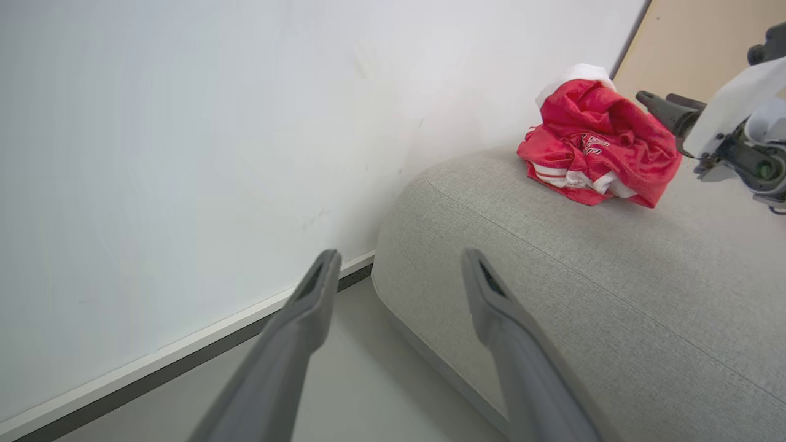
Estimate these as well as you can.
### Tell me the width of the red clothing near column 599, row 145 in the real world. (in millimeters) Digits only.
189

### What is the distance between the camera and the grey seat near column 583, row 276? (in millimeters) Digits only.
306

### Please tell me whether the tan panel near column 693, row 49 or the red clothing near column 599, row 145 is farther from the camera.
tan panel

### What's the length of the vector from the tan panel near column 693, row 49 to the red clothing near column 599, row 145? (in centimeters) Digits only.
98.4

